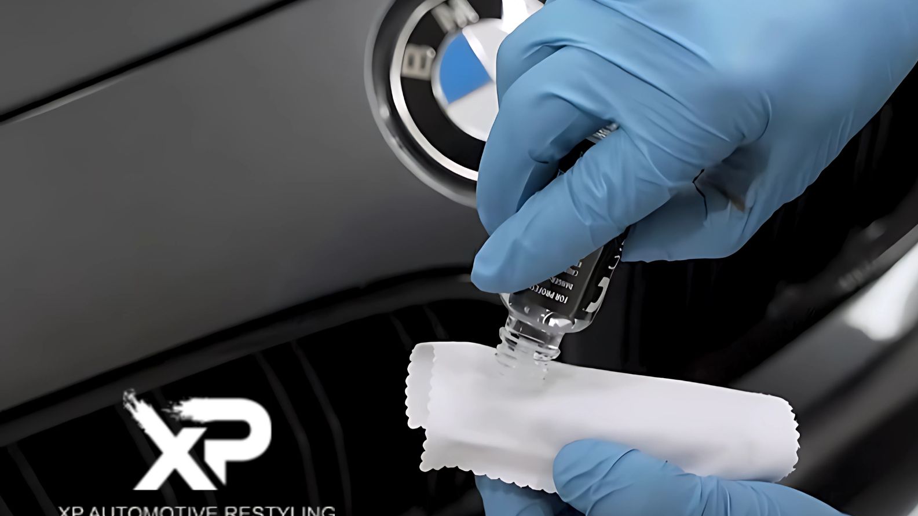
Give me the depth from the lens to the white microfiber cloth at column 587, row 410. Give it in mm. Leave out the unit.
234
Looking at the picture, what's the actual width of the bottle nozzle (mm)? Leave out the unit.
16
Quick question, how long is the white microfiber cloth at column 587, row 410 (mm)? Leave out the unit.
102
